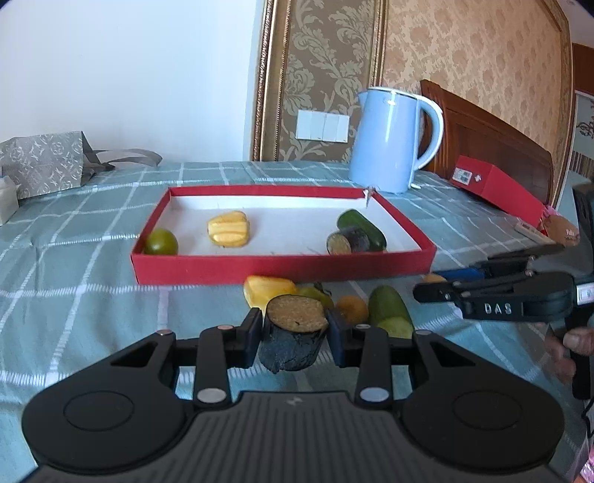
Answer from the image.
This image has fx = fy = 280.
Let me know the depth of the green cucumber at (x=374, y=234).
313 millimeters.
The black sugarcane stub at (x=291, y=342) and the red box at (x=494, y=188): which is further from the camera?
The red box.
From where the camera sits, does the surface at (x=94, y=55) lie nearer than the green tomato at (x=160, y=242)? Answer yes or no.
No.
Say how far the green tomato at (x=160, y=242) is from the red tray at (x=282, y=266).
119 millimeters.
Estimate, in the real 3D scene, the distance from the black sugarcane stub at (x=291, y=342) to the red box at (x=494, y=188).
734 millimeters.
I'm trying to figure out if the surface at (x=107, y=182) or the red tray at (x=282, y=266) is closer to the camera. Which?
The red tray at (x=282, y=266).
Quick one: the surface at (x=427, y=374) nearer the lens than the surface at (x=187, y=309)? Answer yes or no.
Yes.
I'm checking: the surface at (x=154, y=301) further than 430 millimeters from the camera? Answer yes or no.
No.
